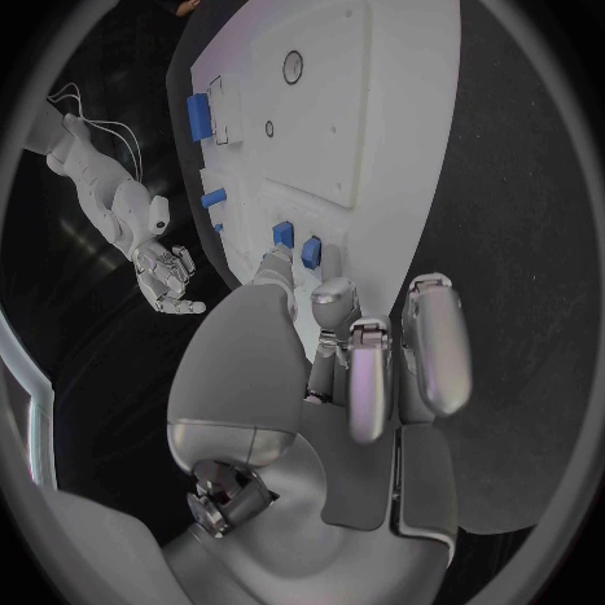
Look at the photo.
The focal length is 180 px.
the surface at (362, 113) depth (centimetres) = 8
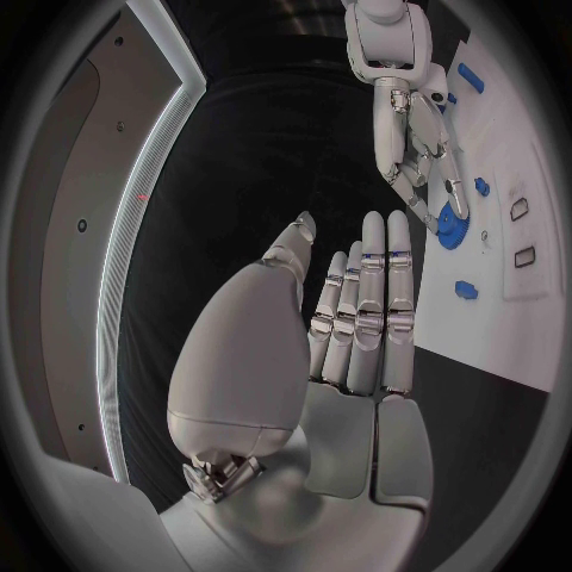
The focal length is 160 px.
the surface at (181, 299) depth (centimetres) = 72
